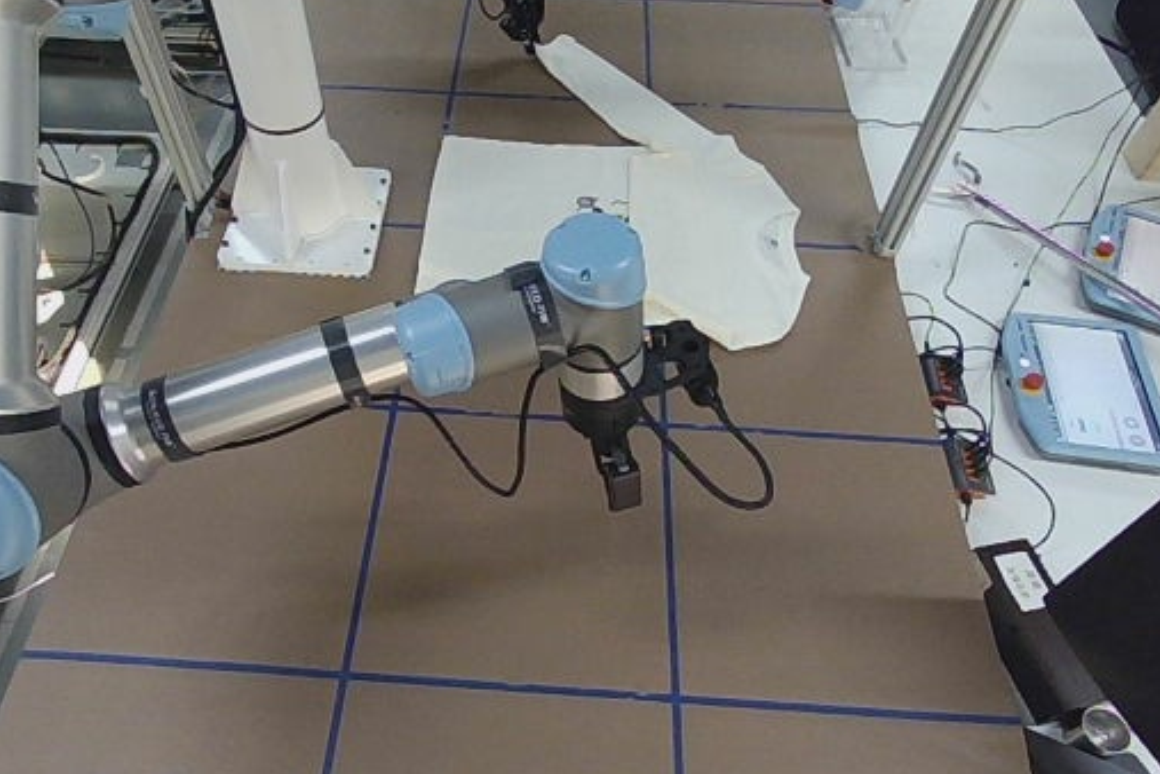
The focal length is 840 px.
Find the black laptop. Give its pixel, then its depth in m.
(1156, 612), 0.861 m
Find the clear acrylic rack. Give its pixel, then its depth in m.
(868, 10), 1.929 m
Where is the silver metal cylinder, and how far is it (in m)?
(1101, 727), 1.062 m
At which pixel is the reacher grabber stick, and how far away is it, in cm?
(1046, 237), 159.6 cm
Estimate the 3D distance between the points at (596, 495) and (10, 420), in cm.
75.4
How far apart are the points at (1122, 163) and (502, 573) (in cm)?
159.4
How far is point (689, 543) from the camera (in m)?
1.122
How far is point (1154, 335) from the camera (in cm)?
146.6
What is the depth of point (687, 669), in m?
1.026
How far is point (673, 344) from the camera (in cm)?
74.9
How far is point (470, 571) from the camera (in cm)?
109.9
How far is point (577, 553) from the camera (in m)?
1.116
